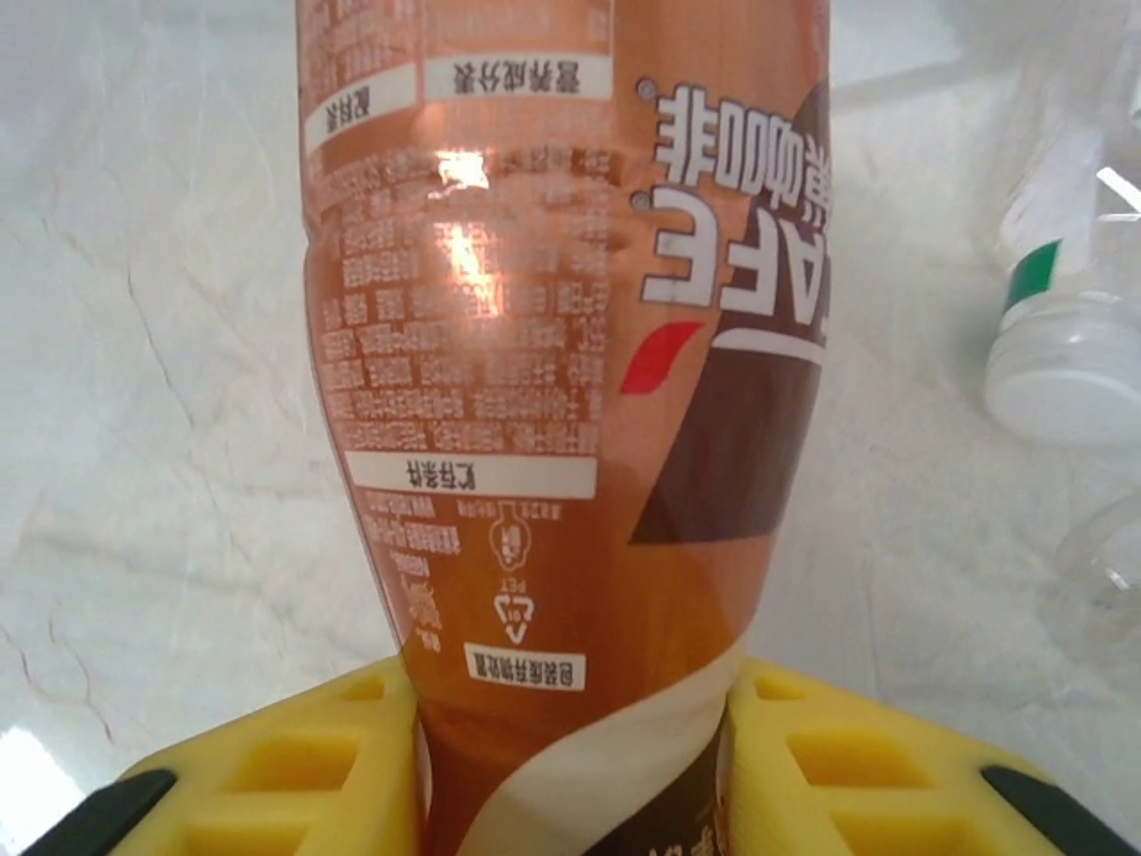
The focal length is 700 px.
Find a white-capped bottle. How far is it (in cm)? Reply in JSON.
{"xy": [1067, 357], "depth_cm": 17.9}
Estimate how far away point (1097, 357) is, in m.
0.179
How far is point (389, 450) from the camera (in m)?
0.065
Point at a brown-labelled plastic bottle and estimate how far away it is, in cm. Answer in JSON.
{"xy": [553, 357], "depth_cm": 5.9}
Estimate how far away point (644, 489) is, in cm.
6.2
